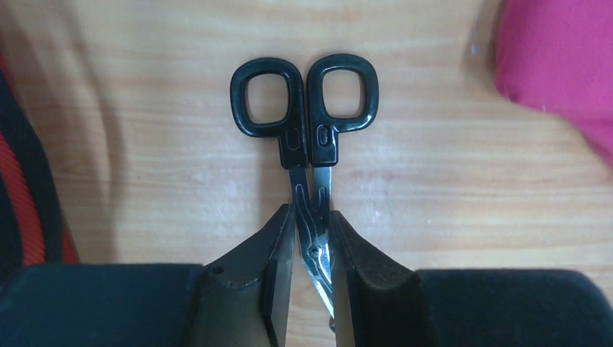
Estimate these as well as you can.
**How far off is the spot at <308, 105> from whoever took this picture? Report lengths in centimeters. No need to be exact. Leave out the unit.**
13

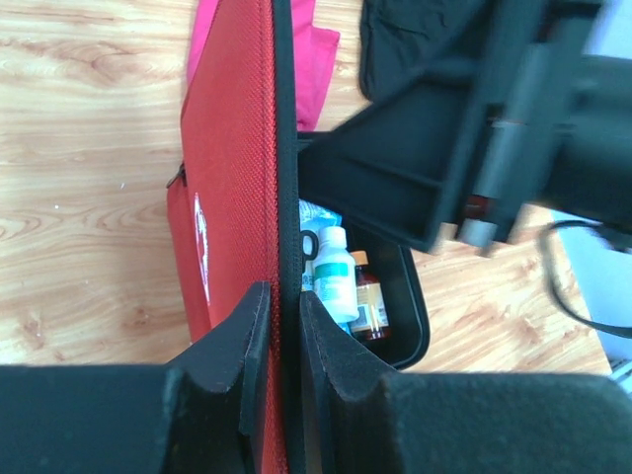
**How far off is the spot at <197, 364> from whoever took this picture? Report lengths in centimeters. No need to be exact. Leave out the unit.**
8

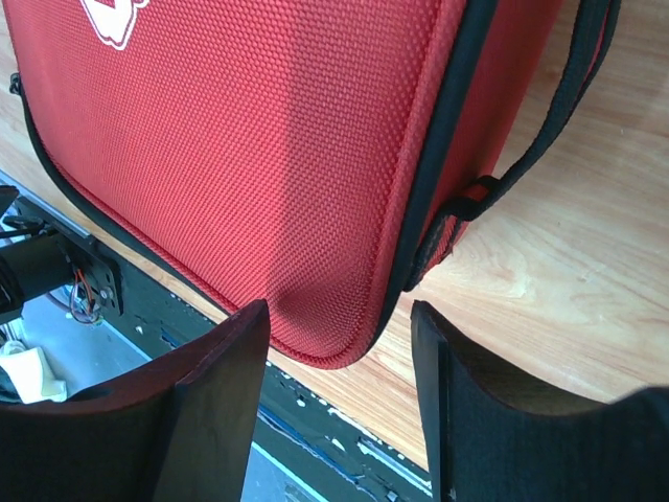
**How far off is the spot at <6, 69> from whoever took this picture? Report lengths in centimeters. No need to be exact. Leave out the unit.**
44

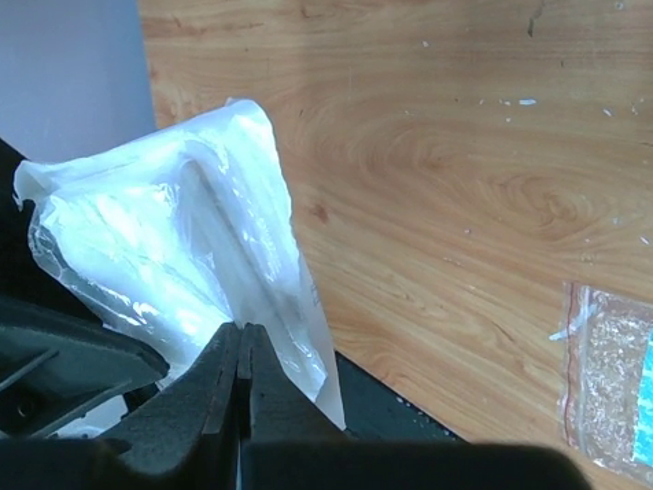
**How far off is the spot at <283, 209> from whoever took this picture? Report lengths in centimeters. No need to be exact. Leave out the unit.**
16

